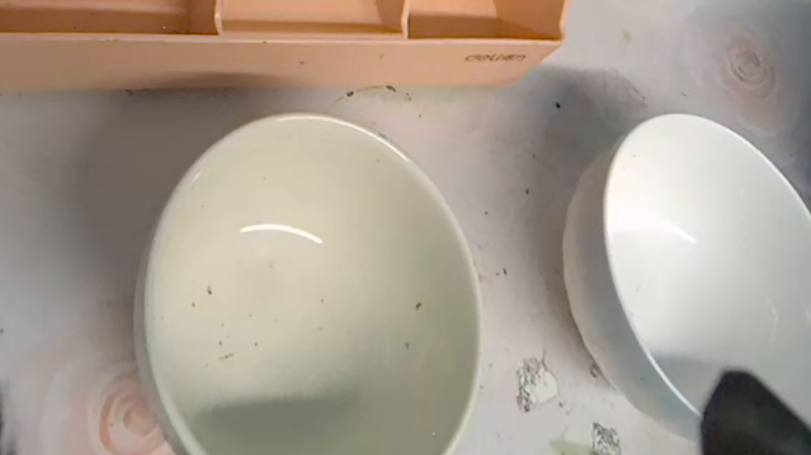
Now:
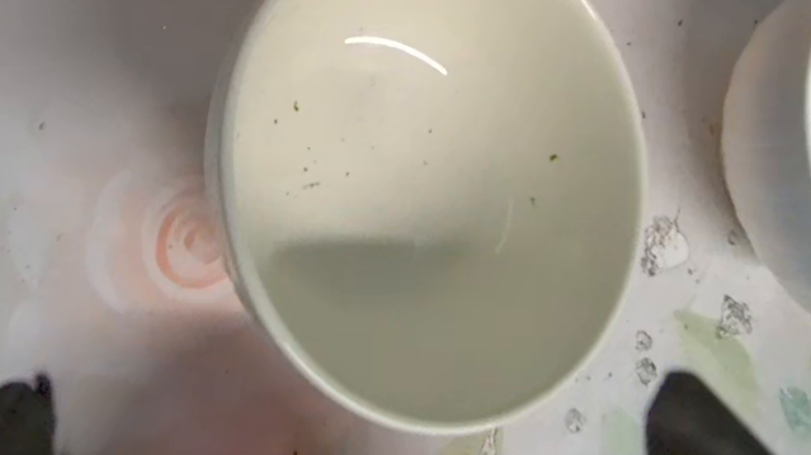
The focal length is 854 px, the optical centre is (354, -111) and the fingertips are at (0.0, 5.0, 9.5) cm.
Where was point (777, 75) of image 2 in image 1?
[588, 221]
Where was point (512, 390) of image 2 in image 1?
out of view
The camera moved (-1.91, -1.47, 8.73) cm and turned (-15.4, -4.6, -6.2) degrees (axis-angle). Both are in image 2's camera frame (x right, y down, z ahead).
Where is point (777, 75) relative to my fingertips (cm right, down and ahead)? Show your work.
Same point in image 1: (588, 221)
Lens distortion: small
Corrected for the turn = (588, 221) rotated by (15.4, 4.6, 6.2) degrees = (621, 7)
Parallax in x = 621 − 777 = -156 px
Pixels from centre = 621 − 354 = 267 px
Depth = (focal length × move right − pixels from centre × move ahead) ÷ parallax = (854 × (-1.91) − 267 × 8.73) ÷ (-156) = (-1631.14 − 2330.91) ÷ (-156) = -3962.05 ÷ (-156) = 25.4 cm
Right of the camera ≈ 12.6 cm
Down from the camera ≈ 5.2 cm
From the fingertips = (right, down, depth) − fingertips = (12.6, 5.2, 25.4) − (0.0, 5.0, 9.5) = (12.6, 0.2, 15.9) cm
Between the fingers? no
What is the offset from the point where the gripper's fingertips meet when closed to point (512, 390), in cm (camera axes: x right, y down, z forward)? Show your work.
Same point in image 1: out of view, so can't triangulate
Depth ≈ 20.4 cm
Right of the camera ≈ 3.8 cm
Down from the camera ≈ 11.2 cm
From the fingertips = (right, down, depth) − fingertips = (3.8, 11.2, 20.4) − (0.0, 5.0, 9.5) = (3.8, 6.2, 10.9) cm
Between the fingers? no
